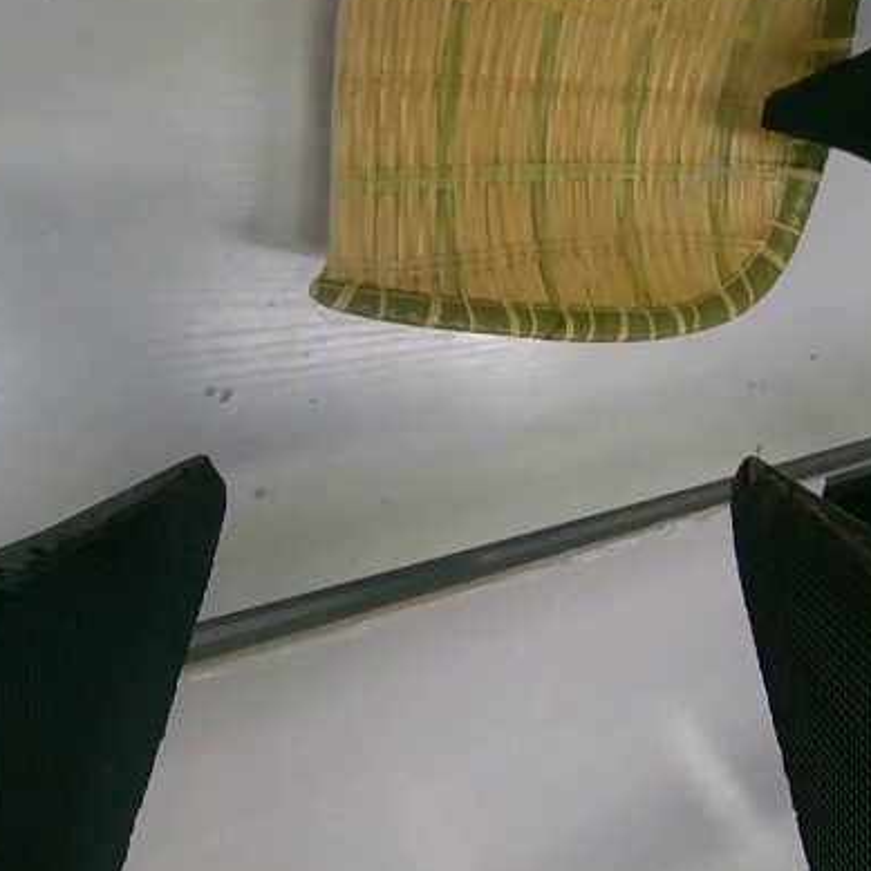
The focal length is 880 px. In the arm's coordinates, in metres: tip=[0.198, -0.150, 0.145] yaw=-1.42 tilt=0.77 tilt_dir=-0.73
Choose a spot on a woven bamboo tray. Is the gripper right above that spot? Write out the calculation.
Woven bamboo tray: pixel (583, 1)
Going straight down, the gripper lands at: (202, 269)
Gap right in the image ≈ 0.128 m
Gap up in the image ≈ 0.070 m
Image right, in the arm's axes = (cos(yaw), sin(yaw)) = (cos(-1.42), sin(-1.42)) = (0.150, -0.989)
Image up, in the arm's axes = (-sin(yaw), cos(yaw)) = (0.989, 0.150)
Move = gap right × image right + gap up × image up = 0.128 × (0.150, -0.989) + 0.070 × (0.989, 0.150) = (0.088, -0.116) m
Target = tip + move = (0.198, -0.150) + (0.088, -0.116) = (0.286, -0.266) m
Length of the move = √(0.088² + (-0.116)²) = 0.146 m
Lined up (within 0.02 m)? 0.146 ≥ 0.02, so no
